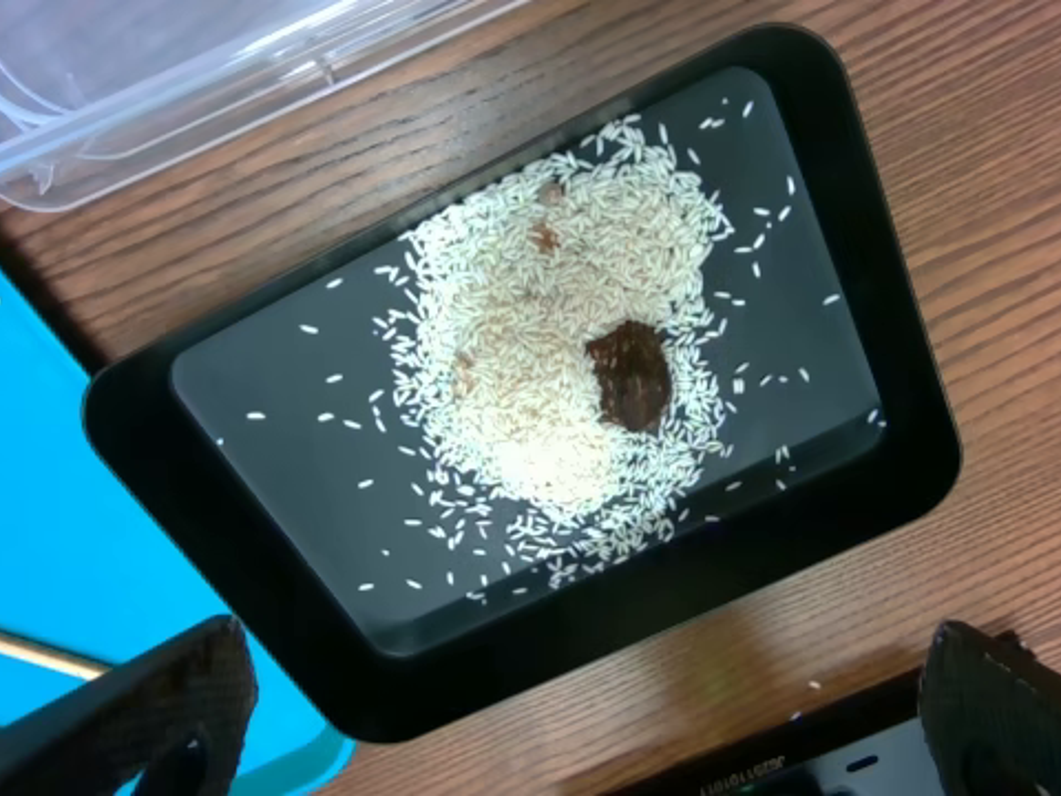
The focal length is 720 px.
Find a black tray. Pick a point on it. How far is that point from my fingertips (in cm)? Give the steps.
Where the fingertips would meet: at (582, 658), depth ≈ 9.5 cm
Black tray: at (401, 675), depth ≈ 32.4 cm
Ahead = object depth − fingertip depth = 32.4 − 9.5 = 22.9 cm
Right of the fingertips ≈ -8.3 cm
Down from the fingertips ≈ 9.2 cm
Total distance = √(ahead² + right² + down²) = √(22.9² + (-8.3)² + 9.2²) = 26.0 cm
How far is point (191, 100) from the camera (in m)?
0.237
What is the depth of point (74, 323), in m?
0.266
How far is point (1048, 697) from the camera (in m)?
0.071
